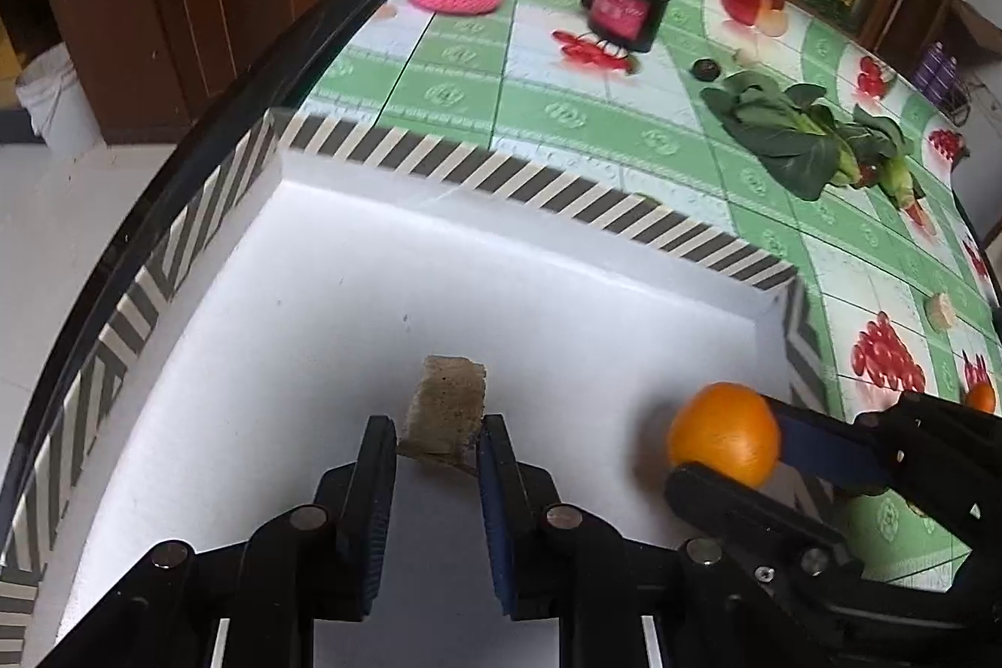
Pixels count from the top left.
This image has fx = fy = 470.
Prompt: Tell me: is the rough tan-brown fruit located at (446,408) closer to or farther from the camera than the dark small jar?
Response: Closer

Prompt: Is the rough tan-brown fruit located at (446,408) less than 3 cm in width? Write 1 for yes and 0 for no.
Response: 1

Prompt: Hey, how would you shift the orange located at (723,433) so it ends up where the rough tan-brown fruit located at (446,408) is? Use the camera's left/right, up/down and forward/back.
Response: Left by 7.4 cm, up by 0.8 cm, forward by 1.1 cm

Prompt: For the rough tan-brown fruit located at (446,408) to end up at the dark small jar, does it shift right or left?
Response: Right

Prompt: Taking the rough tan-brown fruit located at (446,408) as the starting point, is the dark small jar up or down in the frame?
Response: Up

